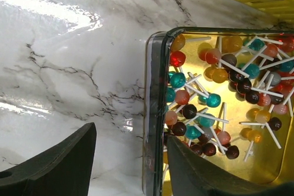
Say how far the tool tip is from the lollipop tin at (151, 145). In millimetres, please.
57

